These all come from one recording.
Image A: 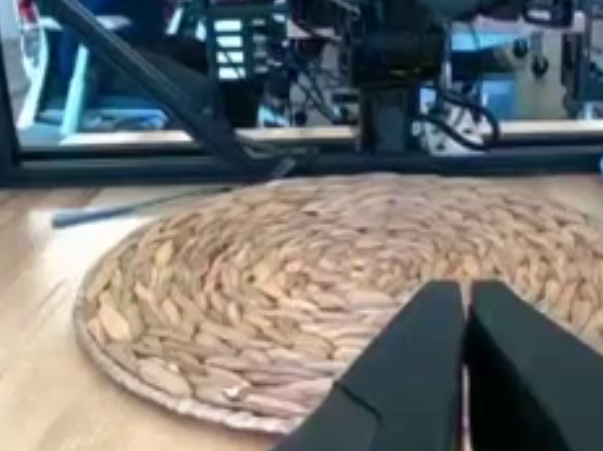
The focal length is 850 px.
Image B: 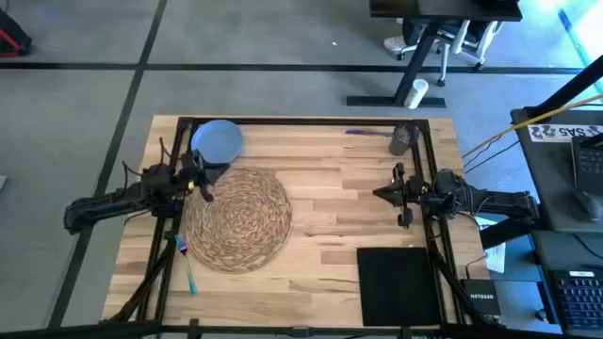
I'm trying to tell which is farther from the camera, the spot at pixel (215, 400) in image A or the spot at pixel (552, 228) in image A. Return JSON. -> {"result": "spot at pixel (552, 228) in image A"}
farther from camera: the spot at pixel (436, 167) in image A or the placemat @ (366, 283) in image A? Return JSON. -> {"result": "spot at pixel (436, 167) in image A"}
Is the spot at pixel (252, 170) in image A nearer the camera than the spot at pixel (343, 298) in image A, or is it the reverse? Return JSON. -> {"result": "spot at pixel (343, 298) in image A"}
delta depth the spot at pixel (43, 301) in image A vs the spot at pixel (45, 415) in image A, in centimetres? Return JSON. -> {"result_cm": 12.6}
